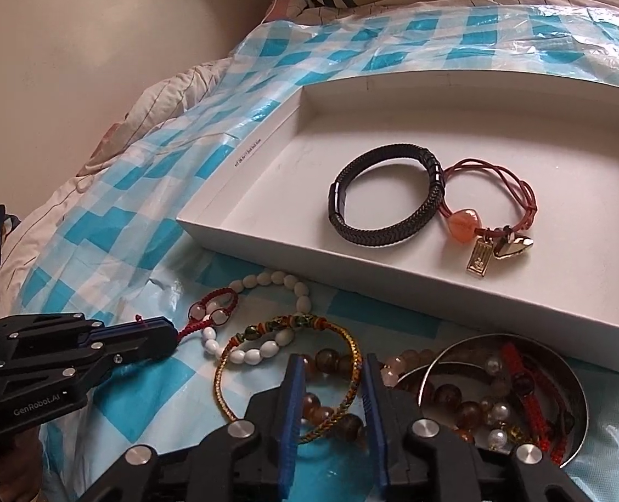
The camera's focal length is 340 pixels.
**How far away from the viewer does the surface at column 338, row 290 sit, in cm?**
17 cm.

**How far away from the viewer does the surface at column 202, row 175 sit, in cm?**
33 cm.

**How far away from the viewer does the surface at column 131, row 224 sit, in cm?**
32 cm.

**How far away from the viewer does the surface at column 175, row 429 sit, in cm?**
14 cm.

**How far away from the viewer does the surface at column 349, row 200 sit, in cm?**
22 cm.

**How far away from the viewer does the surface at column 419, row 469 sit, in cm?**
6 cm.

